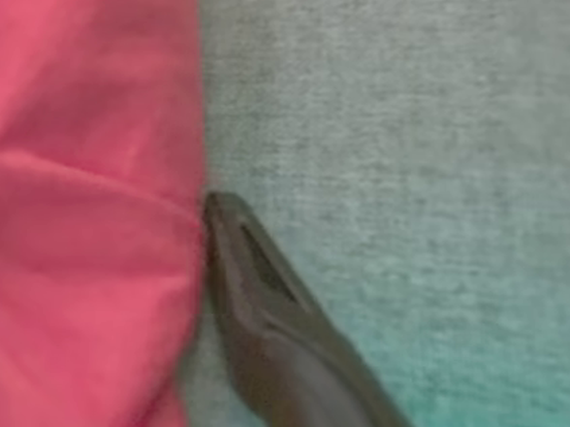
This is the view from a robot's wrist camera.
the spot at 496,256 depth value	9.9 centimeters
lens-to-spot at 534,108 distance	10.8 centimeters
d(the spot at 496,256, the spot at 399,166)	1.7 centimeters
the spot at 72,55 observed depth	8.2 centimeters
the spot at 497,263 to the spot at 534,108 straight line	2.4 centimeters
estimated 3D distance, the spot at 72,55 to the spot at 90,26	0.5 centimeters
depth at the spot at 399,166	10.4 centimeters
